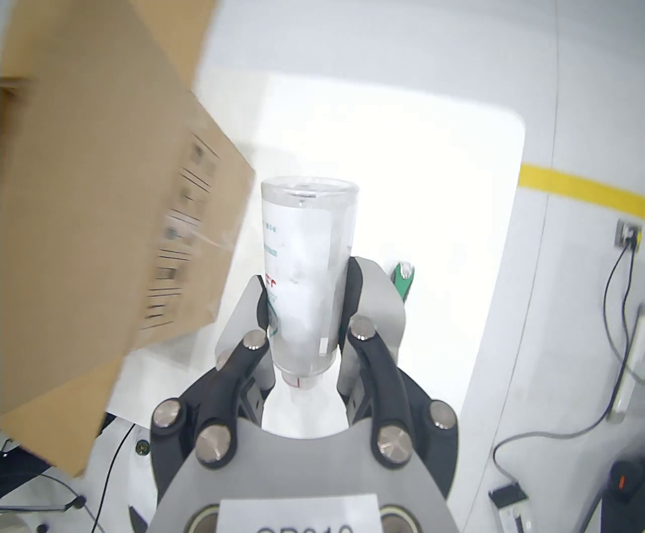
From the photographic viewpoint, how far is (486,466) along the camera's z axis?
2.605 ft

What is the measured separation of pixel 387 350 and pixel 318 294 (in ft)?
0.11

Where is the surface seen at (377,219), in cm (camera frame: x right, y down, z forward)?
(9.0, -6.5, 34.2)

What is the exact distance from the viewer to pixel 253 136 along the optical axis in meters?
0.36

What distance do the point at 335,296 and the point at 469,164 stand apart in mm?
342

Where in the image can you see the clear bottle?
(303, 243)

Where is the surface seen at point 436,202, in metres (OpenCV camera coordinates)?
(0.171, -0.089, 0.331)

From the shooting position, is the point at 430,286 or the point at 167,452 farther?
the point at 430,286

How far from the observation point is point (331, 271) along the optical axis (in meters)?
0.10

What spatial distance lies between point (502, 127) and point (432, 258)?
21.5cm

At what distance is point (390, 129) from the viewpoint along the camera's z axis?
340 millimetres

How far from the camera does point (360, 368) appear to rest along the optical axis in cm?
7.9

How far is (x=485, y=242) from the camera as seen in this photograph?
0.32 m

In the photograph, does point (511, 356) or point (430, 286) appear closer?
point (430, 286)

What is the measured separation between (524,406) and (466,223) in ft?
2.89

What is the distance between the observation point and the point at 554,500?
0.76 metres

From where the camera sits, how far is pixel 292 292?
3.95 inches

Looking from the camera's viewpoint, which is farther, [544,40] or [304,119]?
[544,40]
